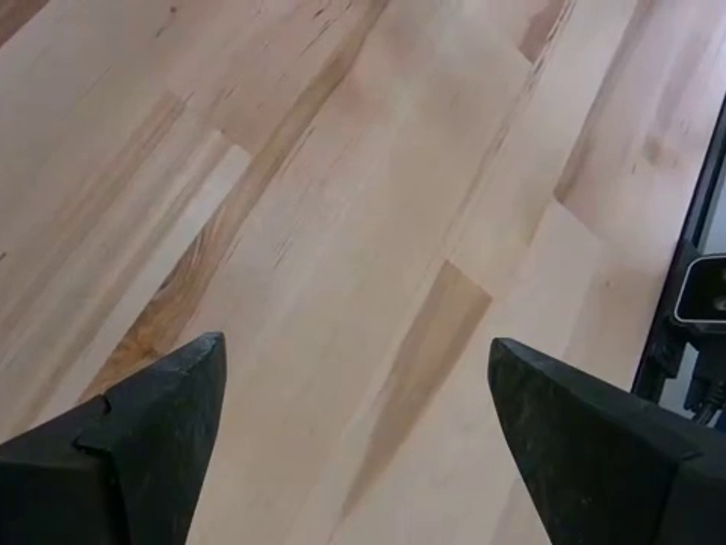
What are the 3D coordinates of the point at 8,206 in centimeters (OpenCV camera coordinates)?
(-11.4, -2.1, 14.7)

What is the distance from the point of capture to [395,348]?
20.7 centimetres

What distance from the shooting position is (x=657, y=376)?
281 millimetres

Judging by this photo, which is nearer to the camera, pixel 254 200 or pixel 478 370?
pixel 254 200

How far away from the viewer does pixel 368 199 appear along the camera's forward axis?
8.32 inches

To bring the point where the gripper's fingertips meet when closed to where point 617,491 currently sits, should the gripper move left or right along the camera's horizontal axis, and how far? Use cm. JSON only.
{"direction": "right", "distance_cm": 3.5}

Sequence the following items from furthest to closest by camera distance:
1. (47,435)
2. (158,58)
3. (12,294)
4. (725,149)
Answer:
(725,149), (158,58), (12,294), (47,435)

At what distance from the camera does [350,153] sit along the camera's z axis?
210 mm

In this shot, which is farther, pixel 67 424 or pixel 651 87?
pixel 651 87

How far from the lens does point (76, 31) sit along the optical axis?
0.537 ft

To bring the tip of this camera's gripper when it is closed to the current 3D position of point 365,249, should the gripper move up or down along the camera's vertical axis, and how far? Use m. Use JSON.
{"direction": "up", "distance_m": 0.030}

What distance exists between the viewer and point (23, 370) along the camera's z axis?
0.143m

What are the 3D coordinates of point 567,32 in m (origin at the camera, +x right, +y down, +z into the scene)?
(0.116, -0.137, 0.289)

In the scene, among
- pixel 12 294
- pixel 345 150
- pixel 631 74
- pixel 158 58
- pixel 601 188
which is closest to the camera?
pixel 12 294

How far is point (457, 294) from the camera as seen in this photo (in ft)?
0.743

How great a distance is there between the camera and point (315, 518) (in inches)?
7.12

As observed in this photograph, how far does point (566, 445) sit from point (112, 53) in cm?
18.5

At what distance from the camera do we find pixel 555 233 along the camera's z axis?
262 mm

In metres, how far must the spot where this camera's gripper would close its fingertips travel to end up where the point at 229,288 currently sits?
0.086

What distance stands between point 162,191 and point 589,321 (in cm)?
21.8

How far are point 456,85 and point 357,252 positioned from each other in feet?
0.337

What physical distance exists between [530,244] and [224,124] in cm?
15.8

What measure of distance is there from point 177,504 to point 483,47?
0.826 ft

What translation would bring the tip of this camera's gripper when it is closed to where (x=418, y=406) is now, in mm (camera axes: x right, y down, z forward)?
(22, 36, 99)

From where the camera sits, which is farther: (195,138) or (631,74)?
(631,74)

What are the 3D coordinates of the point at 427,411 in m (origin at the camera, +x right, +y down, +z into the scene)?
(0.027, 0.059, 0.211)

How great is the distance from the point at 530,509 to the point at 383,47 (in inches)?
8.73
